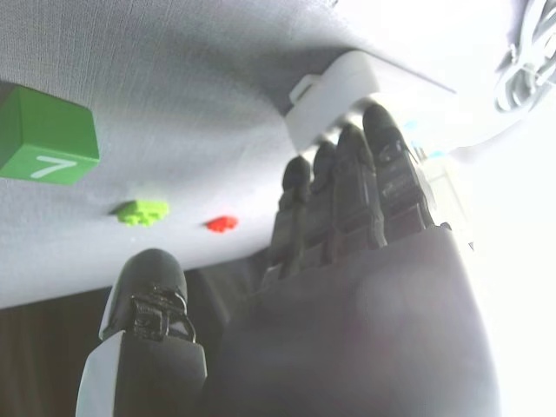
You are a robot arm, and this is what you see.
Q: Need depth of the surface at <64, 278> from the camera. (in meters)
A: 0.43 meters
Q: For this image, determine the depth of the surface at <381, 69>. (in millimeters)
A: 182 millimeters
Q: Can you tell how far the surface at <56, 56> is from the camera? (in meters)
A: 0.11 meters
